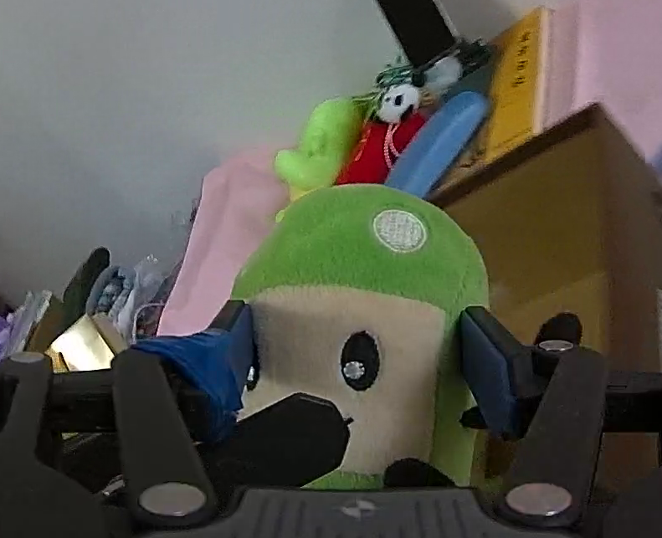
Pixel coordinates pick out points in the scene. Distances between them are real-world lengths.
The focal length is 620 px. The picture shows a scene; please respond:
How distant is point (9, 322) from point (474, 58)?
3.667ft

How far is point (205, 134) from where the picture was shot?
3.139 ft

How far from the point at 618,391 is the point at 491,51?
2.063ft

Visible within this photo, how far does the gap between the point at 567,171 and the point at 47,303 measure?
1166 mm

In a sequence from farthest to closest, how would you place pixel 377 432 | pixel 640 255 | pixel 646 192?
pixel 646 192 → pixel 640 255 → pixel 377 432

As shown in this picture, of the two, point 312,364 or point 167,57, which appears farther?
point 167,57

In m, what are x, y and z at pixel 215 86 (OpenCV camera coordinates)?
(-0.169, -0.260, 0.866)

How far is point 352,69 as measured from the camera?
76.8 cm

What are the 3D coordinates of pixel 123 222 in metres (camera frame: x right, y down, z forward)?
(-0.431, -0.088, 1.248)

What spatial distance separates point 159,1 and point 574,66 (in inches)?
21.93

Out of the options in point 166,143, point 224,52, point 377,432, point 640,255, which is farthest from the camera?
point 166,143

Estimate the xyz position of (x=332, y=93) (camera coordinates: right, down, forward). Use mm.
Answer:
(1, -234, 812)

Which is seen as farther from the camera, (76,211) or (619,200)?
(76,211)

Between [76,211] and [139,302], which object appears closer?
[139,302]

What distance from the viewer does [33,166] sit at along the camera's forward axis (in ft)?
3.95

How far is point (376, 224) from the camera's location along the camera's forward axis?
13.9cm

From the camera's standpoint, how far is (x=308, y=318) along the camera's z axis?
13.1 cm

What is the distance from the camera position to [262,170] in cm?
92.9

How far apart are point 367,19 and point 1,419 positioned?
2.316ft

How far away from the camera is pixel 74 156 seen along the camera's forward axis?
112.1 cm

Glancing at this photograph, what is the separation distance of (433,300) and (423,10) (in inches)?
21.85

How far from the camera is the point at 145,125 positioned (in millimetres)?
984

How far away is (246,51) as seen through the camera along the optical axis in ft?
2.62
